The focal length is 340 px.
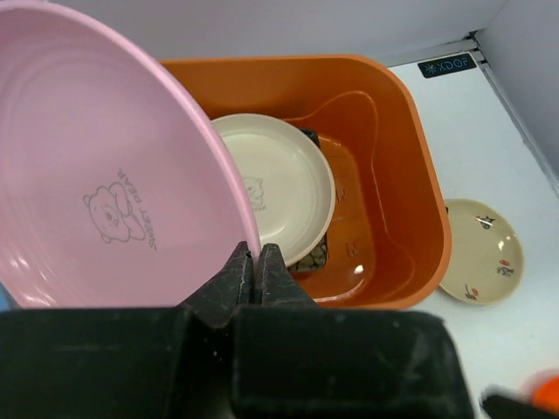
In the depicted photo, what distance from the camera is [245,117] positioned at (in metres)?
0.420

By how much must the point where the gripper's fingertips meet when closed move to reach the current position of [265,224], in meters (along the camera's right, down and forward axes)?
(-0.003, -0.003, 0.247)

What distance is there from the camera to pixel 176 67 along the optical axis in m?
0.356

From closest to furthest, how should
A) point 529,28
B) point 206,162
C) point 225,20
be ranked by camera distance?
point 206,162 < point 225,20 < point 529,28

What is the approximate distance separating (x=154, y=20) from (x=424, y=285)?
416mm

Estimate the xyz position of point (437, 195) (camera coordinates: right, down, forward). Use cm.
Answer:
(15.9, -1.7, 32.9)

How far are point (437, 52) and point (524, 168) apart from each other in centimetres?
25.6

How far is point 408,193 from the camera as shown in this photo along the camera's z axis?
1.218 feet

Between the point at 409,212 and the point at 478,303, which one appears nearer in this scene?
the point at 409,212

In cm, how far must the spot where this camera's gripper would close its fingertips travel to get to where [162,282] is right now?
6.3

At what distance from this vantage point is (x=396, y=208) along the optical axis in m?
0.397

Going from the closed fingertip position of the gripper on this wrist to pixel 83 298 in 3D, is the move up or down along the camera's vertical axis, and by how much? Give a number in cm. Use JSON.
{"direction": "down", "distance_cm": 3.4}

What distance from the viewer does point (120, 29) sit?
0.403 meters

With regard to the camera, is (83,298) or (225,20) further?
(225,20)

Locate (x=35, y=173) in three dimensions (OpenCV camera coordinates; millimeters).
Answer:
(-133, -22, 190)

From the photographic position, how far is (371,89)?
1.283ft

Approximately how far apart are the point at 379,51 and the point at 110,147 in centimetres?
56.6

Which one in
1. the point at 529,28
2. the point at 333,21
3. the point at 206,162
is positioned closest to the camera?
the point at 206,162

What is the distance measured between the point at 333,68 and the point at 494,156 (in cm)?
34.4

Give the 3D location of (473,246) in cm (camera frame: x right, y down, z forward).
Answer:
(29.0, 4.9, 49.0)

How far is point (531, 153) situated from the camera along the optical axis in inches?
22.07

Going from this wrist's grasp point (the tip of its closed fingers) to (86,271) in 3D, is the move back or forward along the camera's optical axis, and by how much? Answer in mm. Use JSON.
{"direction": "forward", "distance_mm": 50}

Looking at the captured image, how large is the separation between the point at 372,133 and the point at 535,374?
379 millimetres

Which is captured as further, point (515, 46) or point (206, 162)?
point (515, 46)

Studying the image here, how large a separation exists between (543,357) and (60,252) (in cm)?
57.3

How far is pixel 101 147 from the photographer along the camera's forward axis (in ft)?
0.552

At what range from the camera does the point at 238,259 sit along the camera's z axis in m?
0.119
